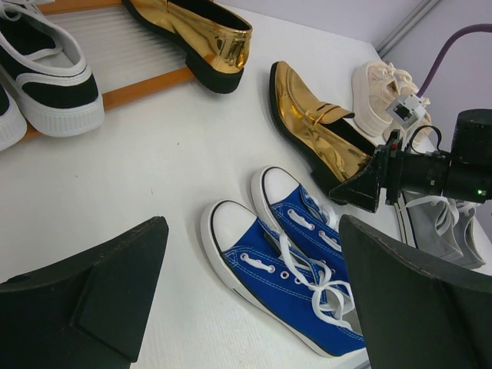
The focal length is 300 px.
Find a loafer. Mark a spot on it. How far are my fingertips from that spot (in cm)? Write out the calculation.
Where the fingertips would meet: at (251, 223), depth ~ 14.9 cm
Loafer: at (335, 150), depth ~ 46.7 cm
Ahead = object depth - fingertip depth = 46.7 - 14.9 = 31.8 cm
Right of the fingertips ~ 13.2 cm
Down from the fingertips ~ -7.3 cm
Straight-line distance = sqrt(ahead**2 + right**2 + down**2) = sqrt(31.8**2 + 13.2**2 + (-7.3)**2) = 35.2 cm
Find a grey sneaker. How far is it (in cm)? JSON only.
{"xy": [427, 218], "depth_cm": 54.2}
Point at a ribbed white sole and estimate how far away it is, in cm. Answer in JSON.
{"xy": [12, 122], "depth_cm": 26.8}
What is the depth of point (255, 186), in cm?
42.4
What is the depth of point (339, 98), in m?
0.680
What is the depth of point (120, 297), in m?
0.100
